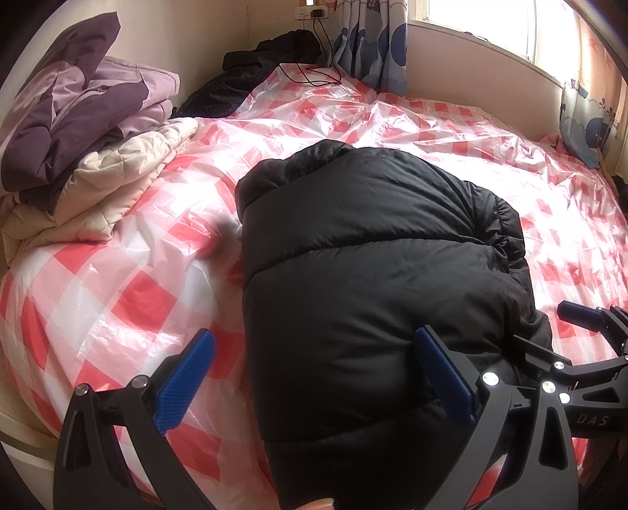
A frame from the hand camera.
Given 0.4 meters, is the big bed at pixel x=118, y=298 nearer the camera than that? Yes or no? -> Yes
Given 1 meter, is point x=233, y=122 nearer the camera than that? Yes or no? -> Yes
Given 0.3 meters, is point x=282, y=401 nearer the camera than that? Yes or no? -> Yes
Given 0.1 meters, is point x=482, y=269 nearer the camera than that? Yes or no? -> No
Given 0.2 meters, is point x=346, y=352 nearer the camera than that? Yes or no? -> Yes
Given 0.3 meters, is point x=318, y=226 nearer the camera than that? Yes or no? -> Yes
